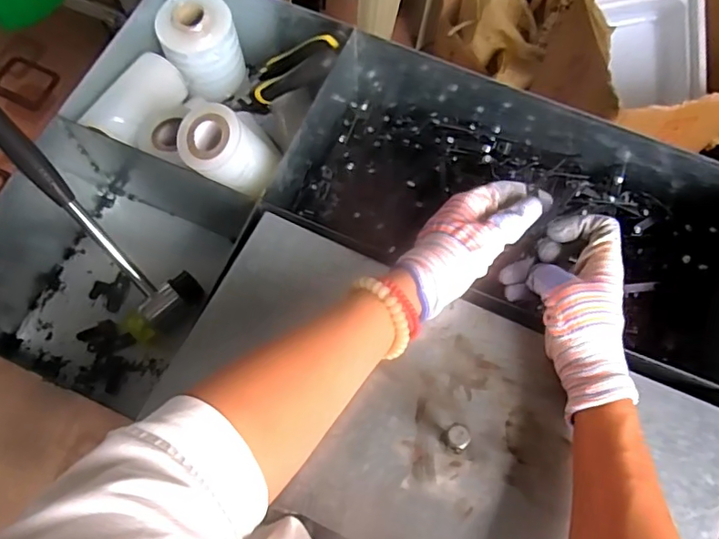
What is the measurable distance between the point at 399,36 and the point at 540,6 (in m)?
0.389

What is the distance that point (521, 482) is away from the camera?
0.374m

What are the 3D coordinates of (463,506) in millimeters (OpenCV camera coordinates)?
(73, 167, 364)

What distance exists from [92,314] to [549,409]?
0.445 m

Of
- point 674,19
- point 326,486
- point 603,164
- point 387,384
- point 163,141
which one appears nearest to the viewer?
point 326,486

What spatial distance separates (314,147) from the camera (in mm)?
584

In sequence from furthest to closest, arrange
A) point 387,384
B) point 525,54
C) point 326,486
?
point 525,54
point 387,384
point 326,486

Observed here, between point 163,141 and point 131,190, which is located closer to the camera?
point 163,141

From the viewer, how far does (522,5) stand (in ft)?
4.307

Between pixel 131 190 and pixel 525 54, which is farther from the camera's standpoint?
pixel 525 54

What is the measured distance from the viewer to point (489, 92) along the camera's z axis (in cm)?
56.8

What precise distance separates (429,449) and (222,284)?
0.204 m

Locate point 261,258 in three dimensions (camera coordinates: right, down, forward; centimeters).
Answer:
(-8.0, -0.8, 44.3)

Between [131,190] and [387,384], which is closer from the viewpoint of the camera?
[387,384]

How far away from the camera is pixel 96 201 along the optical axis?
583mm

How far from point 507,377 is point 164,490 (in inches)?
10.73

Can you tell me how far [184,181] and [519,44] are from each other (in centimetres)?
104.4

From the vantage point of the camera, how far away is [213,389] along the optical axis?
274mm

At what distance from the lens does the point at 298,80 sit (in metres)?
0.530

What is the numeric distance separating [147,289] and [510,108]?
40.8 cm

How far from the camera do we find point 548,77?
125.8cm

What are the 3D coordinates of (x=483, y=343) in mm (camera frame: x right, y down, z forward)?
(98, 60, 421)

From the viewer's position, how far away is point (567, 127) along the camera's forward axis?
0.540 metres
